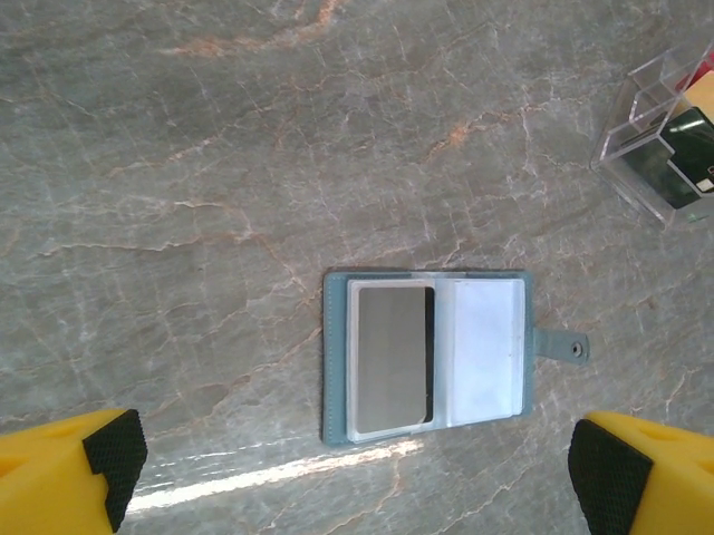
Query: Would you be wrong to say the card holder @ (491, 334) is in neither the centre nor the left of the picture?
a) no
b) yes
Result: a) no
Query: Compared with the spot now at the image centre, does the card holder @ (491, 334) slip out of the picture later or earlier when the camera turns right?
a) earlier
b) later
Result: b) later
